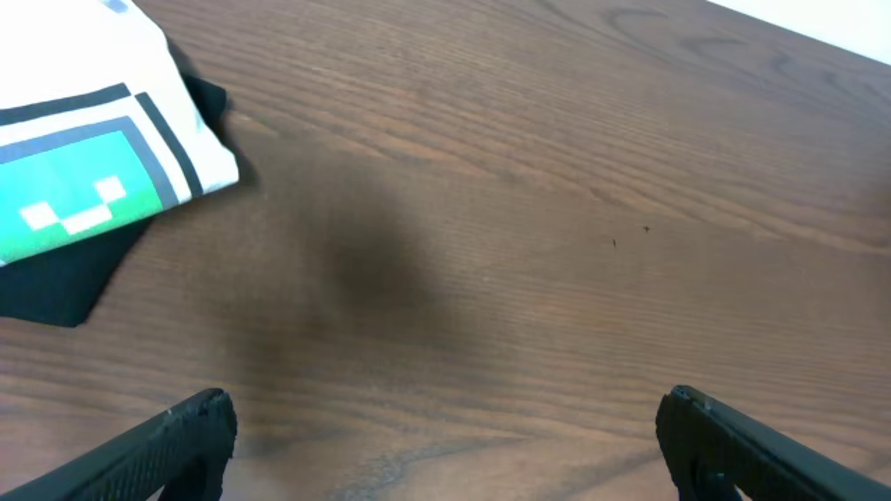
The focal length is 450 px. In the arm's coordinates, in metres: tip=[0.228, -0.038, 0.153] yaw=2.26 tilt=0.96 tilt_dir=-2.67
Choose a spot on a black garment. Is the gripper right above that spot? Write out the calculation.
Black garment: pixel (53, 283)
Where the gripper would land: (348, 452)
Offset right in the picture ≈ -0.149 m
Offset up in the picture ≈ 0.069 m
Picture right, in the arm's axes = (cos(yaw), sin(yaw)) = (cos(2.26), sin(2.26)) = (-0.636, 0.772)
Picture up, in the arm's axes = (-sin(yaw), cos(yaw)) = (-0.772, -0.636)
Move = offset right × picture right + offset up × picture up = -0.149 × (-0.636, 0.772) + 0.069 × (-0.772, -0.636) = (0.041, -0.159) m
Target = tip + move = (0.228, -0.038) + (0.041, -0.159) = (0.269, -0.197) m
Distance to move = √(0.041² + (-0.159)²) = 0.164 m
Lined up (within 0.02 m)? 0.164 ≥ 0.02, so no
